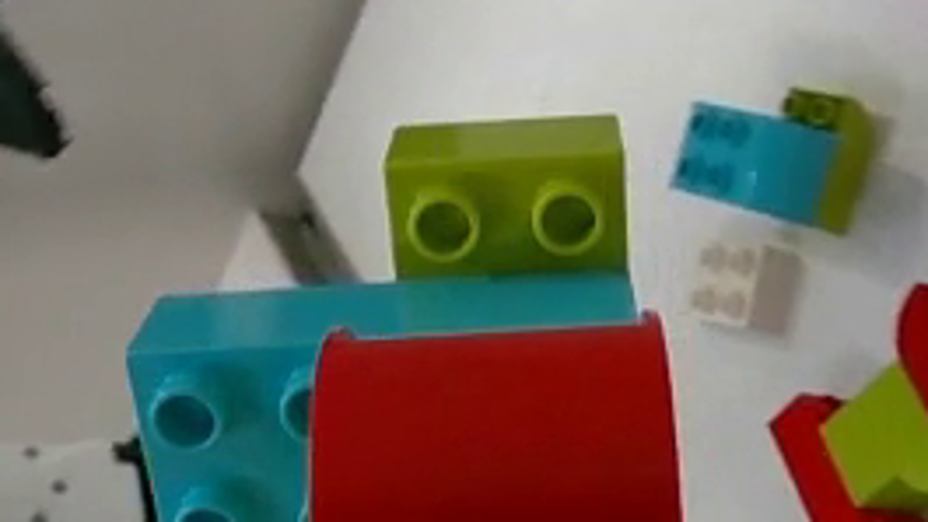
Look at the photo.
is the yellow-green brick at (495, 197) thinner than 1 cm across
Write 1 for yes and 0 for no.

0

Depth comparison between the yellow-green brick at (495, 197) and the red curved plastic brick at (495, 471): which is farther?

The yellow-green brick.

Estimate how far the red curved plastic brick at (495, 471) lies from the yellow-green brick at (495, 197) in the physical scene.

About 2.8 in.

